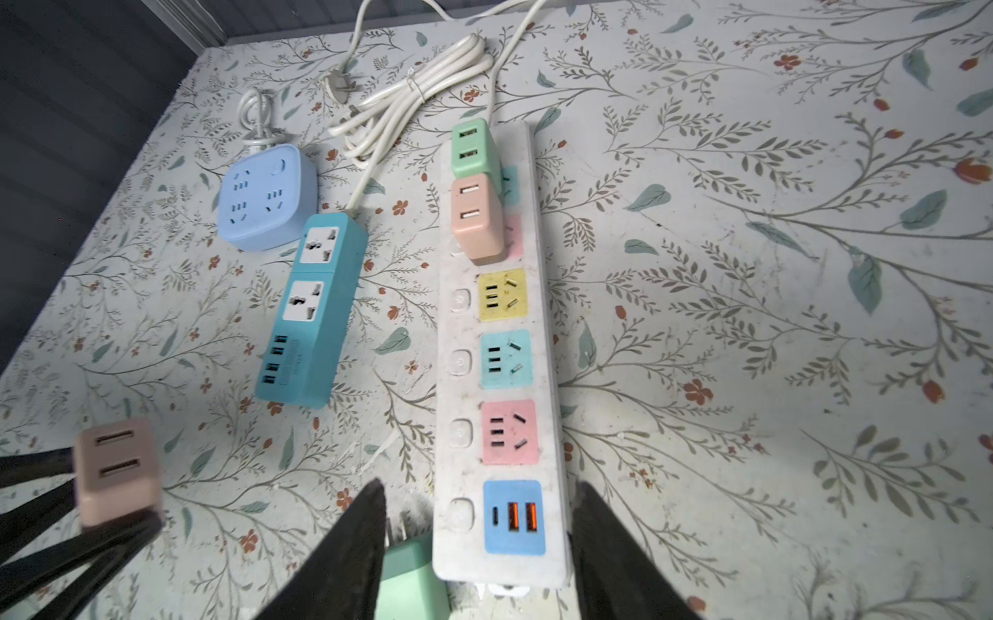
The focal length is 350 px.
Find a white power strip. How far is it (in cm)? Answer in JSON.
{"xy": [501, 507], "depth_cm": 19.8}
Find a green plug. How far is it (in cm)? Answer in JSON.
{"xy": [474, 147], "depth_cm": 22.9}
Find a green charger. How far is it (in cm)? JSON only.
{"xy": [411, 588], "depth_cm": 20.1}
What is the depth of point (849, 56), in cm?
25.0
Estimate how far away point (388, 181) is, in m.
0.353
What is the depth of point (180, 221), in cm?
44.2
